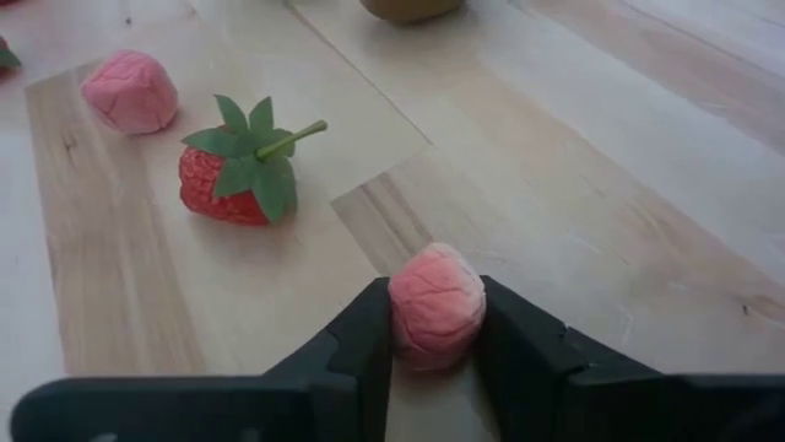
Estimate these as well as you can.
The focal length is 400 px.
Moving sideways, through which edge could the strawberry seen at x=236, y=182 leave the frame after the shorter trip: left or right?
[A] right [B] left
B
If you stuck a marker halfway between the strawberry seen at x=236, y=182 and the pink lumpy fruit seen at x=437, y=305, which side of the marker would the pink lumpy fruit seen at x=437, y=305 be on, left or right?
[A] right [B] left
A
